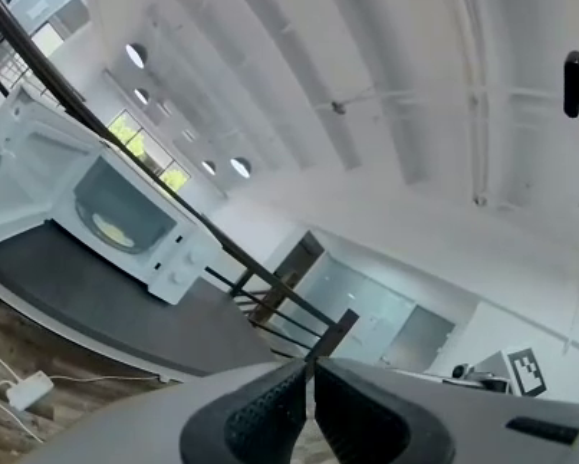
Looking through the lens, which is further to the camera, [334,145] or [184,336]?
[334,145]

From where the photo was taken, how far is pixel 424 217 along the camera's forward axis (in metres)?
2.82

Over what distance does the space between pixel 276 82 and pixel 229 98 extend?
164.5 cm

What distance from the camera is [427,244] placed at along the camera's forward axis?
256.7cm

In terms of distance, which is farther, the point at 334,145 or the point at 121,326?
the point at 334,145

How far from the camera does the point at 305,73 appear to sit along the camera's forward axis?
3.26 metres

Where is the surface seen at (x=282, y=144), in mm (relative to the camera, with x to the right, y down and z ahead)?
(-196, -2117, 5130)

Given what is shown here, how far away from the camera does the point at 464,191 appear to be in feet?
8.53

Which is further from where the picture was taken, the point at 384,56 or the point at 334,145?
the point at 334,145

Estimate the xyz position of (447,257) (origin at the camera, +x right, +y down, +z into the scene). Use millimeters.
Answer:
(1969, 298, 2297)

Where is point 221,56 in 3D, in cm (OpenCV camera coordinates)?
(-142.4, -354.3, 377.4)

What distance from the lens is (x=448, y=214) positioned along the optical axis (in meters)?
2.60

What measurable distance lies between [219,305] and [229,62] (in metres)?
4.81

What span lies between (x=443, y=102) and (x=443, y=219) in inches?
60.64

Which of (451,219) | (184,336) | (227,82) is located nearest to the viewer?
(184,336)

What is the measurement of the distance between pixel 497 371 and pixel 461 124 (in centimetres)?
299.6

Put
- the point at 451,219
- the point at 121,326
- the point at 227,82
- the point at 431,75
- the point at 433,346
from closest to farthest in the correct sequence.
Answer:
the point at 121,326, the point at 431,75, the point at 451,219, the point at 433,346, the point at 227,82

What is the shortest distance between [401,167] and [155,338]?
3.60 metres

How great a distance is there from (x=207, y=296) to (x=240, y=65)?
4795 mm

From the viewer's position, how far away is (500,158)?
66.44 inches

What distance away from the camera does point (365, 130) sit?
3.36m

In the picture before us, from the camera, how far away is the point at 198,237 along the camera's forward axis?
2.068 ft

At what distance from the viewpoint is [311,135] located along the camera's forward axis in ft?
14.33
